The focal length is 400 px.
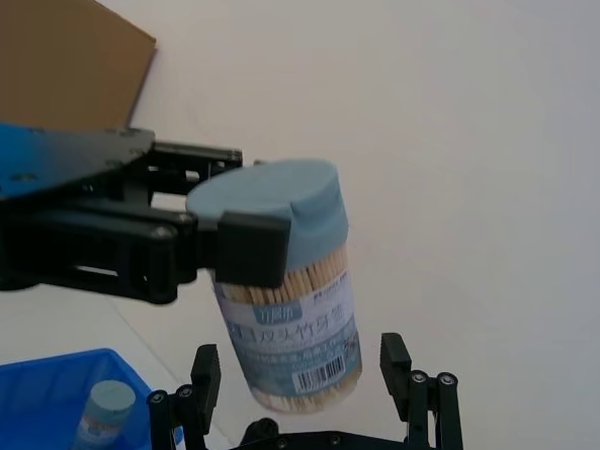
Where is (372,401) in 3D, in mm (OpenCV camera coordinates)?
(85, 208, 467)

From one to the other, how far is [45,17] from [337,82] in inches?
19.24

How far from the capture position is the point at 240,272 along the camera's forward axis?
0.404 ft

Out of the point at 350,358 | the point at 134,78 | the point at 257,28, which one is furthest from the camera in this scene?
the point at 134,78

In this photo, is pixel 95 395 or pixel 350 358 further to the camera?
pixel 95 395

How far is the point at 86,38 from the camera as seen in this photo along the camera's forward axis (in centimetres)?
67.6

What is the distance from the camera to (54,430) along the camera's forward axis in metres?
0.46

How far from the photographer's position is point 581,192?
0.37m

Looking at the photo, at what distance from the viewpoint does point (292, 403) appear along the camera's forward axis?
0.14 metres

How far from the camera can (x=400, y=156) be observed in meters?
0.48

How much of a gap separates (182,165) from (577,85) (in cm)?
38.9

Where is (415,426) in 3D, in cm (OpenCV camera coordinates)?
(3.1, 5.5, 10.8)

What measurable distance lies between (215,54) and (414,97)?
363mm

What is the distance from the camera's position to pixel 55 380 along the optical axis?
0.48m

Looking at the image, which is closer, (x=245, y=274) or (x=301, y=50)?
(x=245, y=274)

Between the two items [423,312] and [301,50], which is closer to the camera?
[423,312]

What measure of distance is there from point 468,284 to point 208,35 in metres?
0.57

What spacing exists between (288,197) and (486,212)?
35.1 cm

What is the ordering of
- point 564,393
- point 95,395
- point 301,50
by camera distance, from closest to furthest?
point 564,393
point 95,395
point 301,50

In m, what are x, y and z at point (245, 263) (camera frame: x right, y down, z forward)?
(-0.017, 0.012, 0.122)

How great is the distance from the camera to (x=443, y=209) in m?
0.44

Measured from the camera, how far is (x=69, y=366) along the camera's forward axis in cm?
49.0
